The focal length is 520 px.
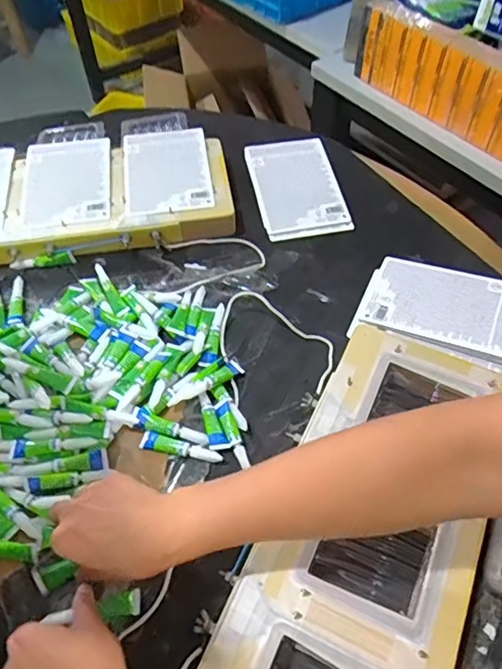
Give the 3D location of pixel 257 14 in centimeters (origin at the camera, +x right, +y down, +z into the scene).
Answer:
(1.3, -66.2, 108.4)

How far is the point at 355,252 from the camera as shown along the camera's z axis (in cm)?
68.3

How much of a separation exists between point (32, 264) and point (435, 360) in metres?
0.50

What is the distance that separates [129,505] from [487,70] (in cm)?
72.4

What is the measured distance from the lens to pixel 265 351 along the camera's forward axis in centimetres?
58.7

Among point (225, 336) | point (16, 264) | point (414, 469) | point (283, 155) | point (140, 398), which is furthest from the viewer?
point (283, 155)

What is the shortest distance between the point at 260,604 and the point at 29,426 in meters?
0.28

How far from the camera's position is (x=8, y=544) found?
1.496 ft

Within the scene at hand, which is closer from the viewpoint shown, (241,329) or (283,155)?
(241,329)

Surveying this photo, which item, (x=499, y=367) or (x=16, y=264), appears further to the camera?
(x=16, y=264)

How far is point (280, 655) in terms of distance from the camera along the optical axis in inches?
15.41

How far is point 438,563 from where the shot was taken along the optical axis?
16.81 inches

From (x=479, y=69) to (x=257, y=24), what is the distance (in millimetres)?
580

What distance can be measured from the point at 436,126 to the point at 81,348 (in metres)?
0.62

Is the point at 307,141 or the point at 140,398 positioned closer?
the point at 140,398

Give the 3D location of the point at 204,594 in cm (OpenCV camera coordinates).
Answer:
(-4.0, 22.2, 44.7)

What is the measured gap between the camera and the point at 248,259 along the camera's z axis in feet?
2.19

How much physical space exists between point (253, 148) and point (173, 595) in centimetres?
59.5

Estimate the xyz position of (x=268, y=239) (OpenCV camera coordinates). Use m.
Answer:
(0.023, -0.126, 0.694)

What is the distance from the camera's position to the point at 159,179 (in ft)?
2.31

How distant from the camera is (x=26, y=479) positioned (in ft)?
1.58

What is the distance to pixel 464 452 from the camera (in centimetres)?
30.1

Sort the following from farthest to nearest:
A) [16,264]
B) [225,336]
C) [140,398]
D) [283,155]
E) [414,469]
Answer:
1. [283,155]
2. [16,264]
3. [225,336]
4. [140,398]
5. [414,469]
